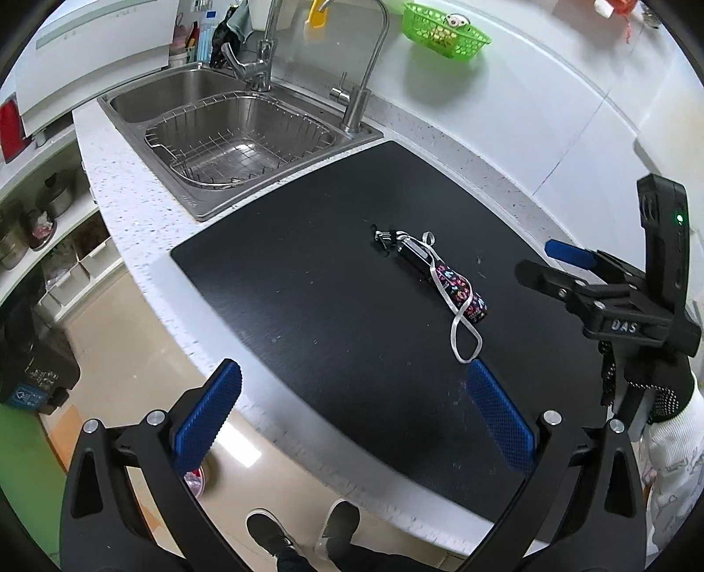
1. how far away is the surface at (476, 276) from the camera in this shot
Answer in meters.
The depth of the surface at (476, 276) is 0.332 meters.
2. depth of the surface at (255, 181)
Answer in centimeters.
The camera is separated from the surface at (255, 181) by 30.6 centimeters.
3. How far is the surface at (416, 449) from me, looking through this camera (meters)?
The surface at (416, 449) appears at a camera distance of 0.196 meters.
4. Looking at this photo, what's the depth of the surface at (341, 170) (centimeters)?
The surface at (341, 170) lies at roughly 37.0 centimeters from the camera.
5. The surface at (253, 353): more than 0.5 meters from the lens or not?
nope
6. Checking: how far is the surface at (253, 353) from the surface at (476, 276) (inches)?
Straight-line distance, the surface at (253, 353) to the surface at (476, 276): 11.2 inches.
